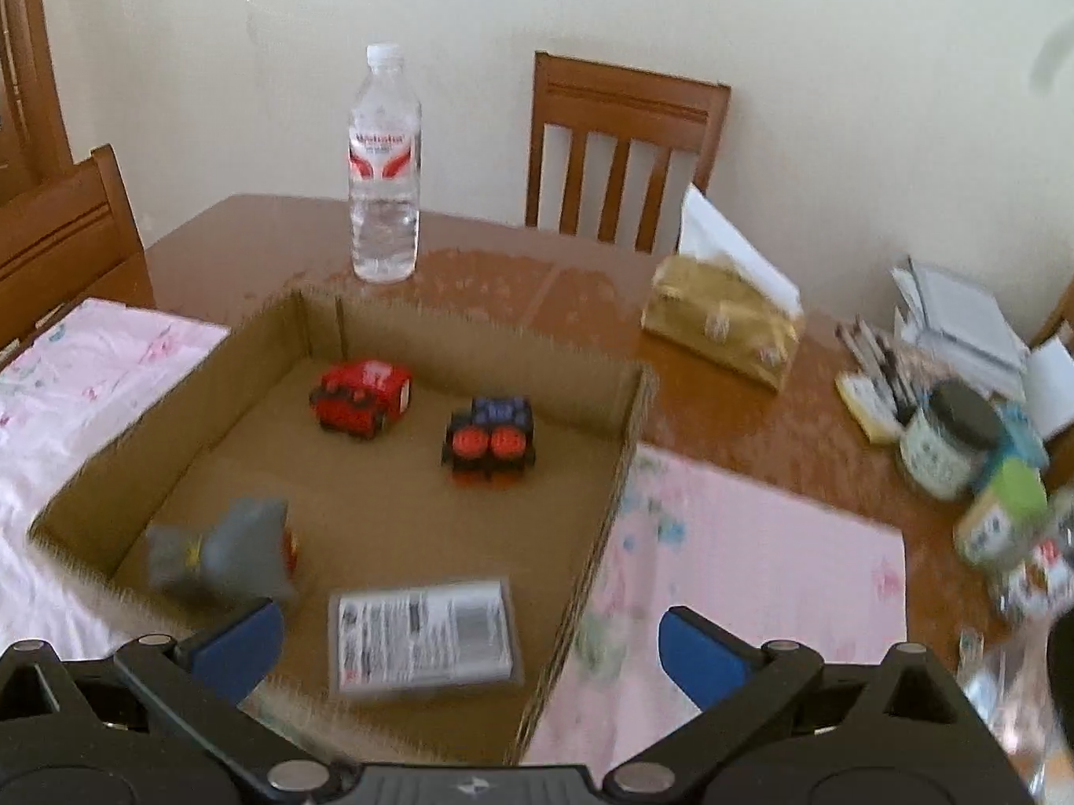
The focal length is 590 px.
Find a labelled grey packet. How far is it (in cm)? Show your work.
Position in the image: (423, 635)
Opposite edges: (329, 648), (515, 631)
Apparent size = sqrt((515 - 329)**2 + (648 - 631)**2) = 187 px
Physical size ~ 8.6 cm
Distance from the camera = focal length * physical size / apparent size = 590 * 8.6 / 187 = 27.1 cm
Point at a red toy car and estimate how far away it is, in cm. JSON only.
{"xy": [361, 397], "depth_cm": 34.3}
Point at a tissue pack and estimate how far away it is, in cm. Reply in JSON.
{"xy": [723, 317], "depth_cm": 42.2}
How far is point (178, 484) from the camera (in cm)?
32.7
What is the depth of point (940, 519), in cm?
34.1
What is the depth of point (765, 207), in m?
1.022
